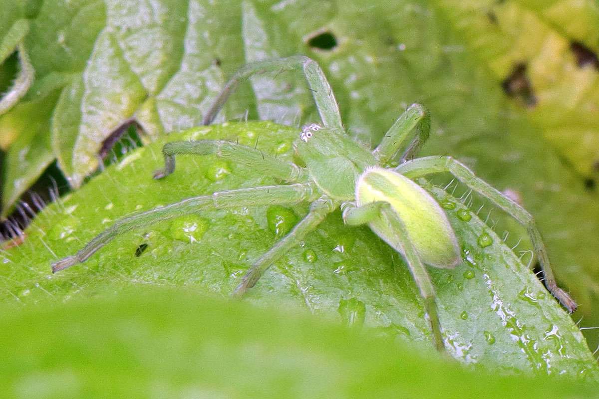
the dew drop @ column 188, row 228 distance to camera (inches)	2
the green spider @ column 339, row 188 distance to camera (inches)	2
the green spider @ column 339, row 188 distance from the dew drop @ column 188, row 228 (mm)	10
